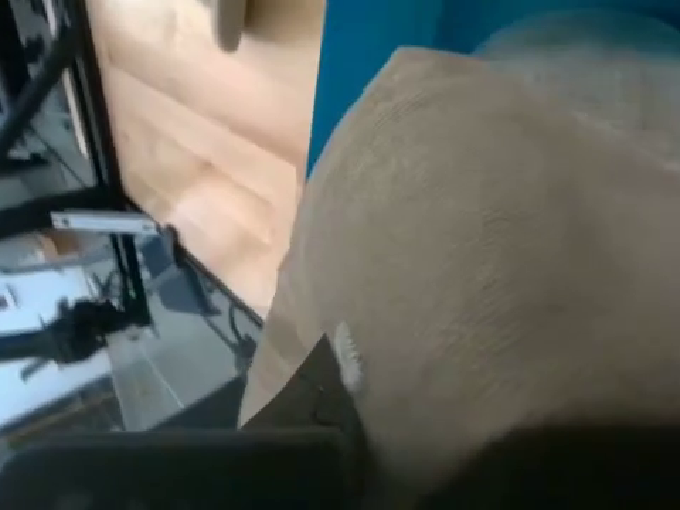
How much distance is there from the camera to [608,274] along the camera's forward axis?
0.073 meters

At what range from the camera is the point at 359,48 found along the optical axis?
207 mm

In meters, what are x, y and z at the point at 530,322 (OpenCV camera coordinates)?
(0.027, 0.010, 0.067)

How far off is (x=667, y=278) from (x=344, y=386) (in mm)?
53

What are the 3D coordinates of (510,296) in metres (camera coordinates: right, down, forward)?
(0.025, 0.006, 0.069)

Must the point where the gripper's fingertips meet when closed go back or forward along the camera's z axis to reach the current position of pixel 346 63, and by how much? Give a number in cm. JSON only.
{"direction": "forward", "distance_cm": 9.8}

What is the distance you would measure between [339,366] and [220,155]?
0.395 metres

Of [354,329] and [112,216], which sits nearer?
[354,329]

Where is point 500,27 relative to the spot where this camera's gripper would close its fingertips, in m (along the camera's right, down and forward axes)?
(0.067, -0.121, 0.099)

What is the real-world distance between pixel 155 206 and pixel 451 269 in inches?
24.02

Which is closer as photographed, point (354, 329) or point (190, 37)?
point (354, 329)

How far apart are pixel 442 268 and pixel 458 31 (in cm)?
18.9

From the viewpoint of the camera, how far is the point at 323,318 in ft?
0.293

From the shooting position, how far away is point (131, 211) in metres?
0.695

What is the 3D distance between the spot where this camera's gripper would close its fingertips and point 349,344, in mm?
26

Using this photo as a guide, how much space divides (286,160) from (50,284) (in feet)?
18.497

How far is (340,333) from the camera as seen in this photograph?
0.277 feet

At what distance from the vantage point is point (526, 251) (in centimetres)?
7.2

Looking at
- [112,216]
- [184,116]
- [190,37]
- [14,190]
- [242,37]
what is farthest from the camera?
[14,190]

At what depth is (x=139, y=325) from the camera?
2.749 ft

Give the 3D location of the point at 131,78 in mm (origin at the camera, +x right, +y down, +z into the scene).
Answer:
(-246, -208, 527)

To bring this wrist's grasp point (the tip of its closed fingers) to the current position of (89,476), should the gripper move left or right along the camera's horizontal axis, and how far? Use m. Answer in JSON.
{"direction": "left", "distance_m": 0.024}

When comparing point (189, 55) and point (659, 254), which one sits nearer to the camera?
point (659, 254)

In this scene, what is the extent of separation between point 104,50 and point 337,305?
61.5cm

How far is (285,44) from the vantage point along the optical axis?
0.317 m

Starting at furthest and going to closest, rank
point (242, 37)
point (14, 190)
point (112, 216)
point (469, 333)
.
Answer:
point (14, 190) → point (112, 216) → point (242, 37) → point (469, 333)

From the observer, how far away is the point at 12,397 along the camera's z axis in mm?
4309
